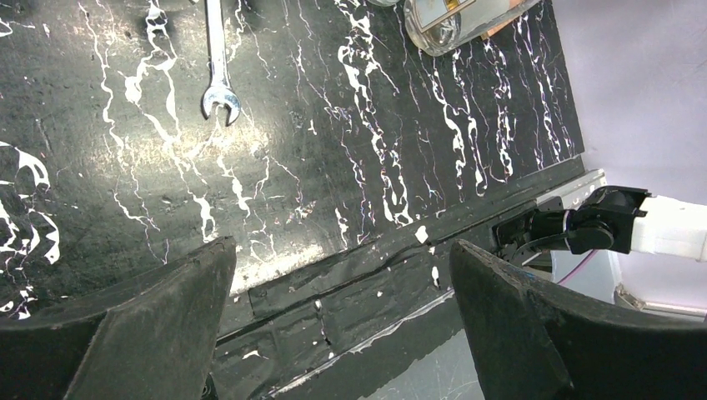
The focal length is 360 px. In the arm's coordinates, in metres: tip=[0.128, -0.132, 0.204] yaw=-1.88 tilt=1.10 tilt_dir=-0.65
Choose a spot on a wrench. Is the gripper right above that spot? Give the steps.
Wrench: pixel (219, 95)
Spot straight below the gripper: (217, 245)
Error right in the picture: about -0.006 m
Error up in the picture: about 0.131 m
Picture right, in the arm's axes = (cos(yaw), sin(yaw)) = (cos(-1.88), sin(-1.88)) = (-0.304, -0.953)
Picture up, in the arm's axes = (-sin(yaw), cos(yaw)) = (0.953, -0.304)
Move = error right * picture right + error up * picture up = -0.006 * (-0.304, -0.953) + 0.131 * (0.953, -0.304) = (0.127, -0.034) m
New position = tip + move = (0.128, -0.132) + (0.127, -0.034) = (0.255, -0.166) m
Distance to move = sqrt(0.127^2 + (-0.034)^2) = 0.131 m
Lined up (within 0.02 m)? 0.131 >= 0.02, so no
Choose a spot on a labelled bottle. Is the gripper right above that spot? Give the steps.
Labelled bottle: pixel (445, 22)
Spot straight below the gripper: (217, 245)
Error right in the picture: about 0.240 m
Error up in the picture: about 0.268 m
Picture right, in the arm's axes = (cos(yaw), sin(yaw)) = (cos(-1.88), sin(-1.88)) = (-0.304, -0.953)
Picture up, in the arm's axes = (-sin(yaw), cos(yaw)) = (0.953, -0.304)
Move = error right * picture right + error up * picture up = 0.240 * (-0.304, -0.953) + 0.268 * (0.953, -0.304) = (0.182, -0.310) m
New position = tip + move = (0.128, -0.132) + (0.182, -0.310) = (0.310, -0.442) m
Distance to move = sqrt(0.182^2 + (-0.310)^2) = 0.359 m
Lined up (within 0.02 m)? 0.359 >= 0.02, so no
